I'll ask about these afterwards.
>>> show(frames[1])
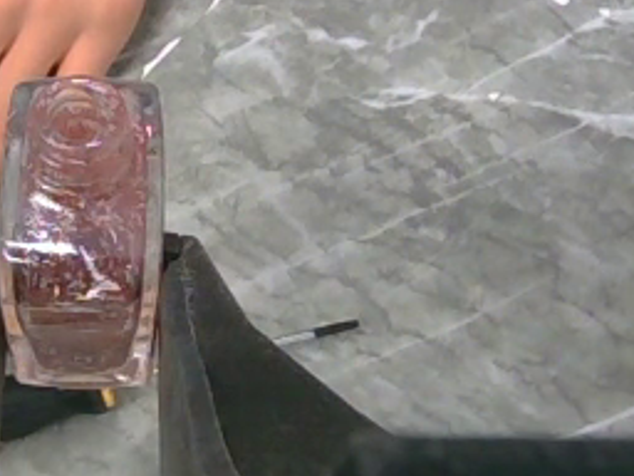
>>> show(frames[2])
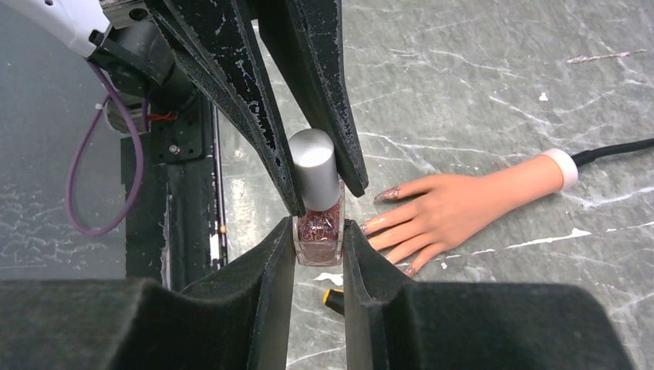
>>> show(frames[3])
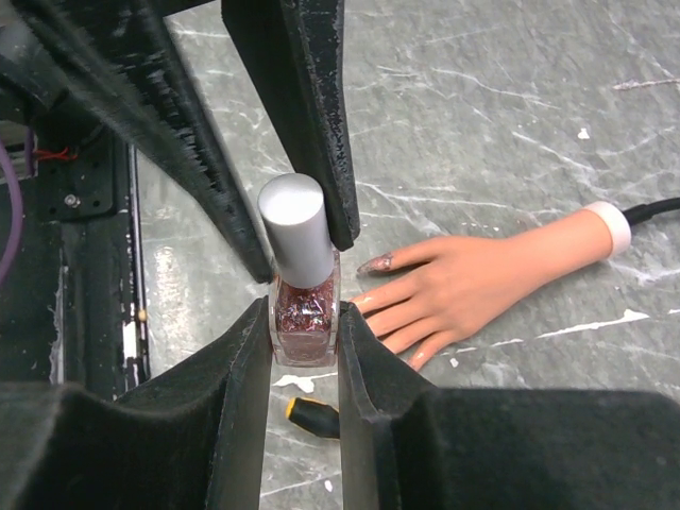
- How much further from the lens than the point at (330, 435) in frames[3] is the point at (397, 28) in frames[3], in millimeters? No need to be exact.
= 130
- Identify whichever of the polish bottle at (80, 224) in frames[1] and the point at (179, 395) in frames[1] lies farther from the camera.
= polish bottle at (80, 224) in frames[1]
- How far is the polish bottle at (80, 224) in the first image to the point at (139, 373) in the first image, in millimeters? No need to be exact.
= 26
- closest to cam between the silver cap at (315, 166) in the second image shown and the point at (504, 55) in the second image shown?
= silver cap at (315, 166) in the second image shown
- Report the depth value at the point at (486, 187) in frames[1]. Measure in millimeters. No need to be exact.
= 338
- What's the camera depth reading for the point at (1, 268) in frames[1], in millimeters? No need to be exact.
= 126
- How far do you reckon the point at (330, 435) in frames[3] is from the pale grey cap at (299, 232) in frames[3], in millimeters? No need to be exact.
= 286
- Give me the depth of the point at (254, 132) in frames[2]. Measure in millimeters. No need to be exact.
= 97
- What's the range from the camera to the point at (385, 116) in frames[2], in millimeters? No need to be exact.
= 443
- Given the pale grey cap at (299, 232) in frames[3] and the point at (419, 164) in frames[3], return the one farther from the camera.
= point at (419, 164) in frames[3]
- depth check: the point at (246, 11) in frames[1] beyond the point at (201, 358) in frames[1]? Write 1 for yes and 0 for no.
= 1
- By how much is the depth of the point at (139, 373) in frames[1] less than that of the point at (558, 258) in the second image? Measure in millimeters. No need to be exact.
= 240
